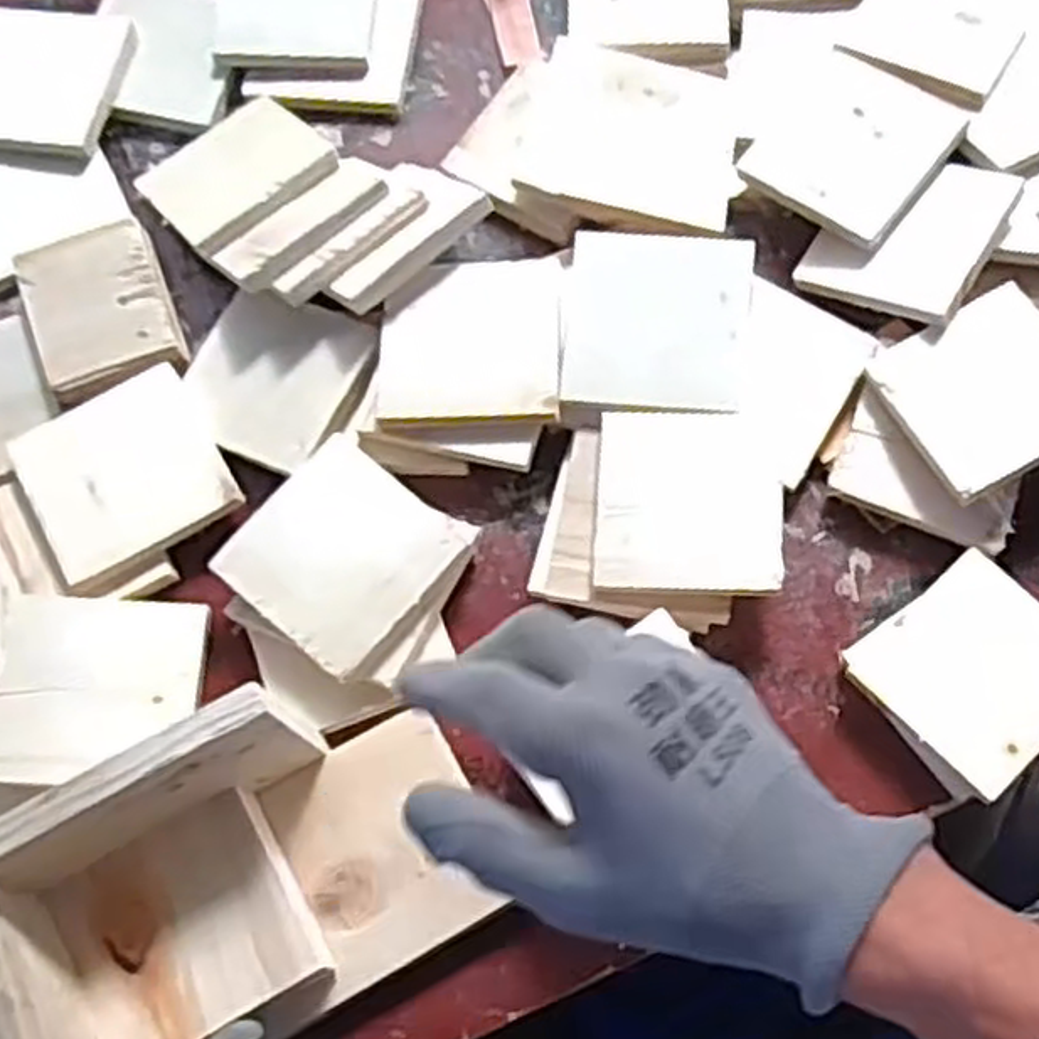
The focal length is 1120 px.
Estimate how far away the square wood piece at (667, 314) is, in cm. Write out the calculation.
Edges: (559, 325), (747, 325)
Real size ≈ 9.4 cm
Size in the image = 747 - 559 = 188 px
Depth = focal length · real size / size in the image = 1120 · 9.4 / 188 = 56.0 cm
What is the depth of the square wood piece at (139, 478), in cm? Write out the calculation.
Edges: (37, 530), (214, 437)
Real size ≈ 10.0 cm
Size in the image = √((214 - 37)² + (530 - 437)²) = 200 px
Depth = focal length · real size / size in the image = 1120 · 10.0 / 200 = 56.0 cm
